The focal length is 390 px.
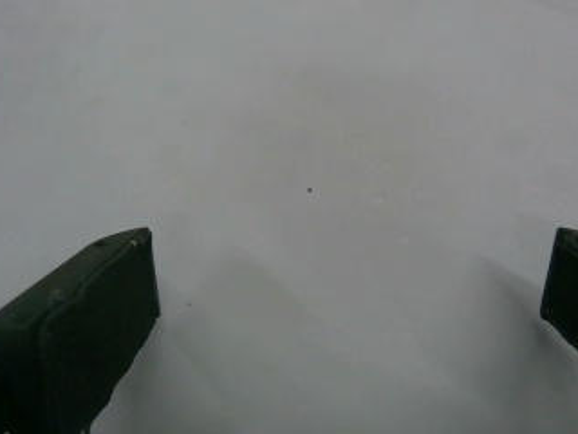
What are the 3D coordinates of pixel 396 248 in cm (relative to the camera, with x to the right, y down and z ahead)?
(3.0, 0.9, 10.9)

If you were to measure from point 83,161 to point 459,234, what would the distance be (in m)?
0.118

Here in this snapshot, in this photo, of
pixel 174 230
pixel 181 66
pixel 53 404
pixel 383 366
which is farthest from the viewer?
pixel 181 66

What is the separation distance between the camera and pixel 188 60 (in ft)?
0.478

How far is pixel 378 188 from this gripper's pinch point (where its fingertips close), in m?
0.020

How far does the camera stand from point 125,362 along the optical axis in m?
0.076

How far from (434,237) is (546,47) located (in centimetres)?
9.0

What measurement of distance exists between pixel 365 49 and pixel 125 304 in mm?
118

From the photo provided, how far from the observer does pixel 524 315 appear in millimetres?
99

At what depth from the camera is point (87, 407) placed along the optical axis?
6.6 centimetres

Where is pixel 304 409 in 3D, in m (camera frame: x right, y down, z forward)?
(0.004, 0.046, 0.094)

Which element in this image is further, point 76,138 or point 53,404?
point 76,138

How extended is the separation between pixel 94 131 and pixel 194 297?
6.9cm

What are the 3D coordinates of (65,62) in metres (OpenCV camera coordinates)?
(-0.082, -0.057, 0.150)

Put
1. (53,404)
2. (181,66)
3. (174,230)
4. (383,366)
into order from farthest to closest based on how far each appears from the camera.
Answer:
(181,66), (174,230), (383,366), (53,404)

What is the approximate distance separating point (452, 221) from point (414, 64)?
2.44 inches

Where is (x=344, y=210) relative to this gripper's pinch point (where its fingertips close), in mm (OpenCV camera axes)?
(0, -8, 4)

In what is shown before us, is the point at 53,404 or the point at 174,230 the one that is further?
the point at 174,230

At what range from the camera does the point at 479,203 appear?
0.371 ft

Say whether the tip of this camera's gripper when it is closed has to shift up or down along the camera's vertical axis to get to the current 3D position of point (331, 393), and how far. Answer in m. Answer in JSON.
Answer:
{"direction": "down", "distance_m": 0.037}

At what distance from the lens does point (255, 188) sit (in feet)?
0.396

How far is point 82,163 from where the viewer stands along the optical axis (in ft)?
0.425

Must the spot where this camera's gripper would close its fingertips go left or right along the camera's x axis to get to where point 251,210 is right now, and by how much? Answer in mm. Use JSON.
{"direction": "left", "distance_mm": 27}

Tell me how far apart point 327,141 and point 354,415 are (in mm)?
79

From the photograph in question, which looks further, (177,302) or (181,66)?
(181,66)

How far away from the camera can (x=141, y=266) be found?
0.081 m

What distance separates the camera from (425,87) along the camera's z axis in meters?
0.133
